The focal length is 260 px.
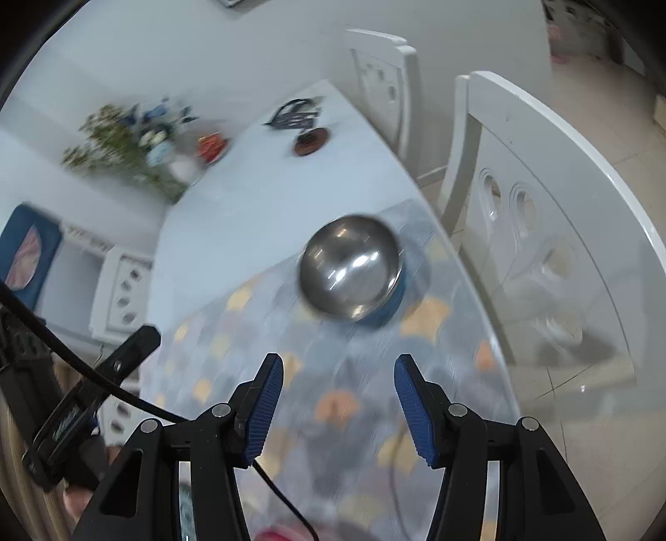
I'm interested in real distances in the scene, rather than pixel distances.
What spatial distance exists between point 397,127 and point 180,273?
0.610 meters

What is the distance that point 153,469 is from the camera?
1.70 inches

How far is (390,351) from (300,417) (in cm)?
14.0

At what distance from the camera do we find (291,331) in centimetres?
33.7

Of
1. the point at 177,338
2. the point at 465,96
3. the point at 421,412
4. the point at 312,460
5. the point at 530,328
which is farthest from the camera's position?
the point at 177,338

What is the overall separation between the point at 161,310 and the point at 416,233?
633mm

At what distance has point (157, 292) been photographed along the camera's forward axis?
61.8cm

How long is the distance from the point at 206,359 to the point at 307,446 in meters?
0.244

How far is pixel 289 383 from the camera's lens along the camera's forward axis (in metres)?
0.315

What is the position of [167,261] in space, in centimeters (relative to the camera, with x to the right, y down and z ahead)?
(-49.9, -10.2, 64.3)

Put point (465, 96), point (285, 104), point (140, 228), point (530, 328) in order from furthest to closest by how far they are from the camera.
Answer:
point (140, 228) → point (285, 104) → point (530, 328) → point (465, 96)

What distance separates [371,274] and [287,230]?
0.199 m

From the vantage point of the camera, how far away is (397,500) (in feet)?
0.678

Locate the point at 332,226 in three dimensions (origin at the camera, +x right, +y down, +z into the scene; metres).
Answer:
(-0.003, -0.077, 0.277)

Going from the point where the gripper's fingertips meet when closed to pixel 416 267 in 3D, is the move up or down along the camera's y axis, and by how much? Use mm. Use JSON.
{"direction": "up", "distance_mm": 69}

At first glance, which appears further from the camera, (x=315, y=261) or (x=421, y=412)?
(x=315, y=261)

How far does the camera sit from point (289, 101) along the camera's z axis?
1.967 feet

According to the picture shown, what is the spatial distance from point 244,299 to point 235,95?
693 mm

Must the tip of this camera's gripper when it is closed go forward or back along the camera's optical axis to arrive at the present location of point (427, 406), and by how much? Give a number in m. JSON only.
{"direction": "back", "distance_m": 0.053}

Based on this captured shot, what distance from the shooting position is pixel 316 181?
0.435m

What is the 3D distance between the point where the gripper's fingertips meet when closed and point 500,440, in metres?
0.087

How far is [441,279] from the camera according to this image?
0.867 feet

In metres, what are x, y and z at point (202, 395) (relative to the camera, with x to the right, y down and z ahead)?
(-0.234, 0.177, 0.386)

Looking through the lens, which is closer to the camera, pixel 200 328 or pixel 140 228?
pixel 200 328

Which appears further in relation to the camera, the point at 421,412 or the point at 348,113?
the point at 348,113

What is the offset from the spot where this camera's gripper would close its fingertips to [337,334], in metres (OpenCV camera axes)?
(0.002, 0.010, 0.176)

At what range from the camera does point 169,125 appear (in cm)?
55.1
